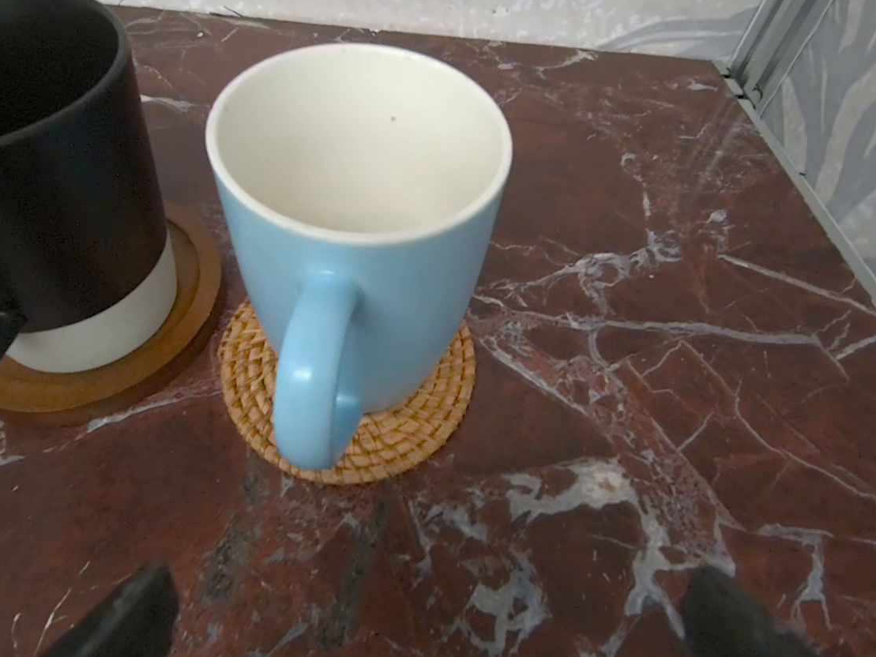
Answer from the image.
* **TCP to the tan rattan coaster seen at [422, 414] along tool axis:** 4.2 inches
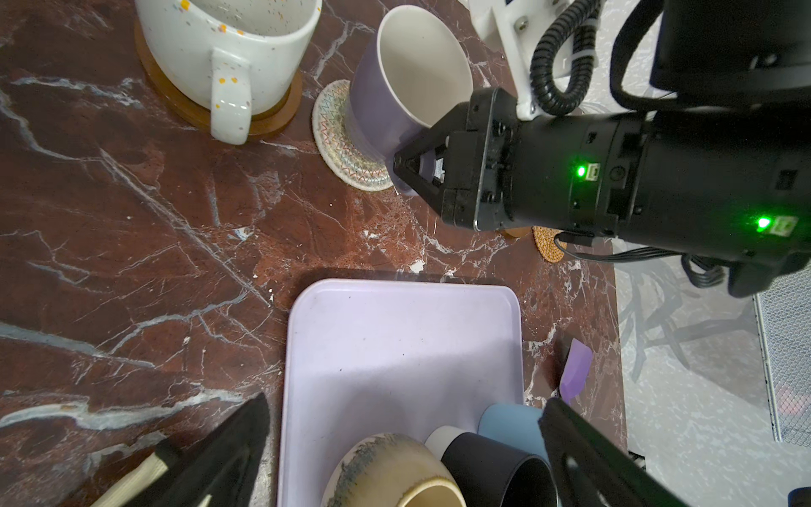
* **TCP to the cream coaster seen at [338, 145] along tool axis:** 8.8 inches
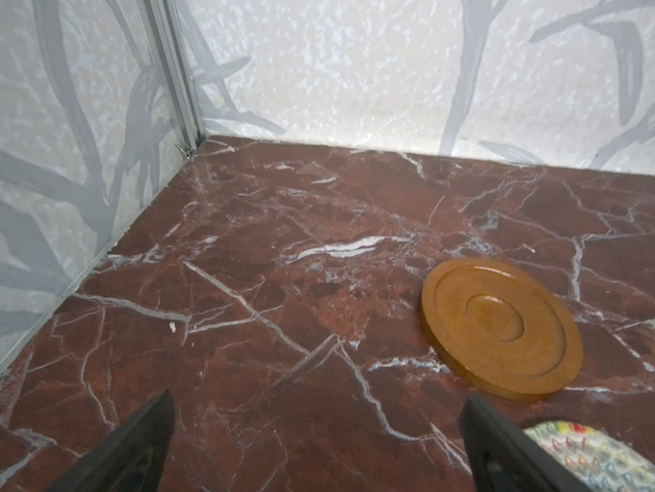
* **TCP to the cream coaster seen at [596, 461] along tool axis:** 1.3 inches
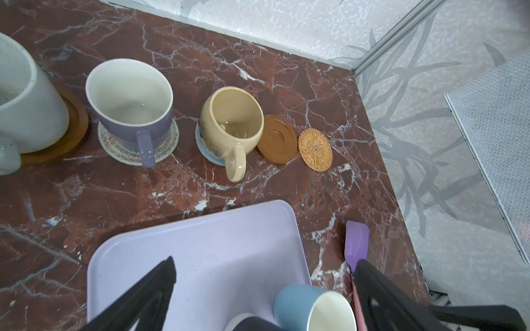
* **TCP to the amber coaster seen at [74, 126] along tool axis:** 7.5 inches
